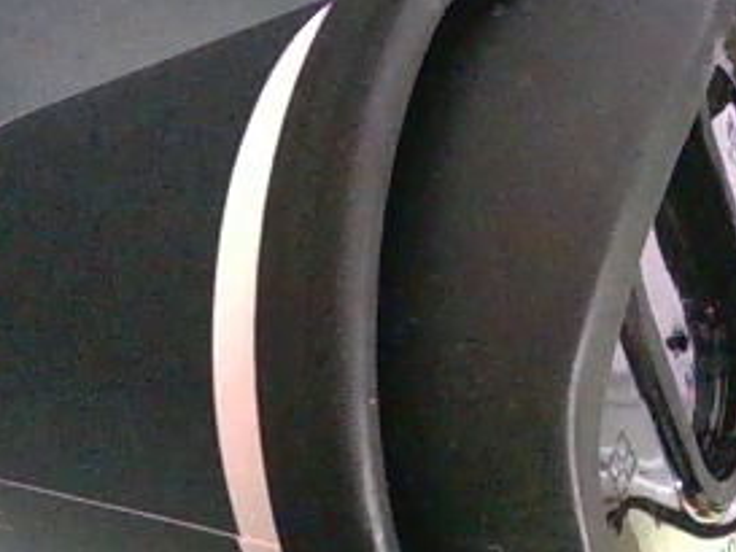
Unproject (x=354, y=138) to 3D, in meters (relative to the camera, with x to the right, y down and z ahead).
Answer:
(-0.001, -0.010, 0.079)

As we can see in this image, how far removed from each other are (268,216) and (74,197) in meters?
0.030

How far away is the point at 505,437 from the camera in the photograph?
0.250 feet

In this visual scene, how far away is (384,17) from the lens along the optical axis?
82 millimetres

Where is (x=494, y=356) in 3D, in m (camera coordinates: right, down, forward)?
(0.009, 0.006, 0.077)

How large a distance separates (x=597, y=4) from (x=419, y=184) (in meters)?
0.022

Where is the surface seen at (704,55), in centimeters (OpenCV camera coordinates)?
(2.6, -1.7, 8.4)

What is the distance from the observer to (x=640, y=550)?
9.4 cm

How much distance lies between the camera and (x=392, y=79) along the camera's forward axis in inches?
3.18

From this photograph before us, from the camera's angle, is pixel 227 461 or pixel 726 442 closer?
pixel 227 461

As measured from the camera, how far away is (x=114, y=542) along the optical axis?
100 mm

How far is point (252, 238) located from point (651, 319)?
39 mm

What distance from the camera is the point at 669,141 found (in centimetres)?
8.0

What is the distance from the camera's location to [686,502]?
101mm

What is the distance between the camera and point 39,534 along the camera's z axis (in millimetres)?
111

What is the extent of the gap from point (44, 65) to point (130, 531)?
0.115 metres

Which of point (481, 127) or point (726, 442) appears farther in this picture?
point (726, 442)

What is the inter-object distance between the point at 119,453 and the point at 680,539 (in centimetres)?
5.4

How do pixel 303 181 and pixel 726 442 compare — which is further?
pixel 726 442

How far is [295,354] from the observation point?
77mm

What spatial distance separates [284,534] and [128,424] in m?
0.020
